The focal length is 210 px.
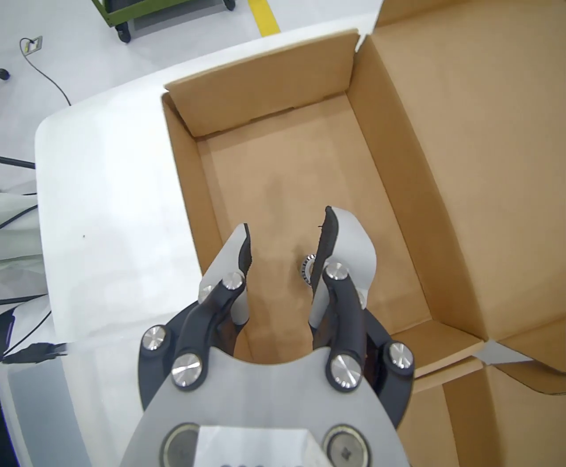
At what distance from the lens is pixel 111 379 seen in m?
0.235

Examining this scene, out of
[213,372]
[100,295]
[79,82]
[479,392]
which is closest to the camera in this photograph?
[213,372]

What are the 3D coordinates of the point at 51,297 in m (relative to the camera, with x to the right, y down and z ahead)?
(-0.283, 0.092, 0.252)

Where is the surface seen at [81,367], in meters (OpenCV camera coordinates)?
(-0.233, 0.172, 0.238)

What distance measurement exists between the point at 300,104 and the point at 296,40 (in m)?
0.106

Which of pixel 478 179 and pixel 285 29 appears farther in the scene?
pixel 285 29

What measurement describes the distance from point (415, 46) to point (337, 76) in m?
0.080

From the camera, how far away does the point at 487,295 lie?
158 millimetres

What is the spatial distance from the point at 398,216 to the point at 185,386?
244 mm

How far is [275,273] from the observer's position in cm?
23.5

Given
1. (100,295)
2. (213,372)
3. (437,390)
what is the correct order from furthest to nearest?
1. (100,295)
2. (437,390)
3. (213,372)

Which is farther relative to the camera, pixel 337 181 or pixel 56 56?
pixel 56 56

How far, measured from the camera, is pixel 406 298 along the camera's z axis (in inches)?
8.81

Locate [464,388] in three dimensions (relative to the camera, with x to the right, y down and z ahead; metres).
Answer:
(0.179, 0.152, 0.177)

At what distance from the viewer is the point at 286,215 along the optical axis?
0.243 metres

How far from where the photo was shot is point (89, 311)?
247mm

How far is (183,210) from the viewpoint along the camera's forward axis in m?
0.257

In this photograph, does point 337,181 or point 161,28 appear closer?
point 337,181

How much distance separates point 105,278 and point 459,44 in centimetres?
45.2

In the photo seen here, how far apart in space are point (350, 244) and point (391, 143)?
0.571 ft

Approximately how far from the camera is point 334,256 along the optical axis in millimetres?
91

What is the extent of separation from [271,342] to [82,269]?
0.247m

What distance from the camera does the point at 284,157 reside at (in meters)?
0.253
